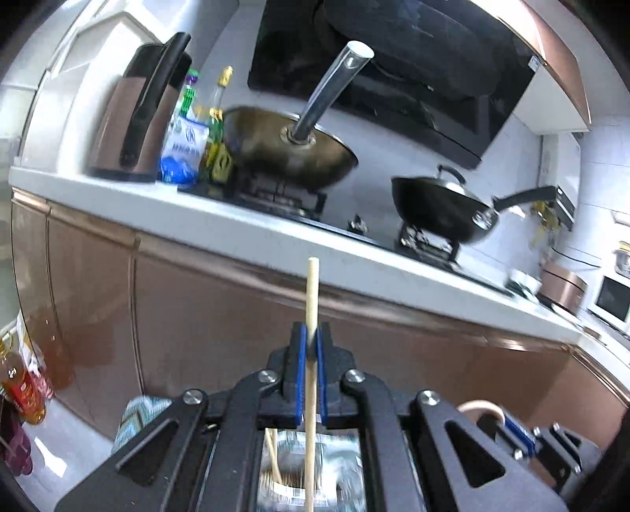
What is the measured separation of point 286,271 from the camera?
265 millimetres

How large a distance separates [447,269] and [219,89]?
2.306ft

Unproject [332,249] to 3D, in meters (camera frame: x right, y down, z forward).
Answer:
(0.022, -0.017, 0.259)

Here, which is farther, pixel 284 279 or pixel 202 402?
pixel 284 279

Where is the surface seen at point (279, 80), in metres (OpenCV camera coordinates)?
(-0.109, -0.617, 0.631)

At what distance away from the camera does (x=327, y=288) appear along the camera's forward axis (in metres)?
0.277

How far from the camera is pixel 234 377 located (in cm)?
31.7

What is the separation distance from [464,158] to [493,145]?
270mm

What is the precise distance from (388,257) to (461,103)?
2.302ft

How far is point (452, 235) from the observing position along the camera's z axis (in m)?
0.513

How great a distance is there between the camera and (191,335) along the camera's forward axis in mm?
294

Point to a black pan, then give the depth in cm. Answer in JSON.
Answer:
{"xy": [441, 208], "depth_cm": 48.1}

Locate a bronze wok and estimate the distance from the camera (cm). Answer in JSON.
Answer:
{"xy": [291, 153], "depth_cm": 40.8}

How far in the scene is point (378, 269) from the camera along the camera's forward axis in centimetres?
26.8

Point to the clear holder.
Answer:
(315, 472)

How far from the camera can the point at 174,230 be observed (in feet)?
0.809

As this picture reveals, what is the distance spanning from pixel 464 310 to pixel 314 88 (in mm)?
769

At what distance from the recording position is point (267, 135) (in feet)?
1.257

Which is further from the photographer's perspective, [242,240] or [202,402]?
[242,240]

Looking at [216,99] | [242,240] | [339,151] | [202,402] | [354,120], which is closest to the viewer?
[202,402]
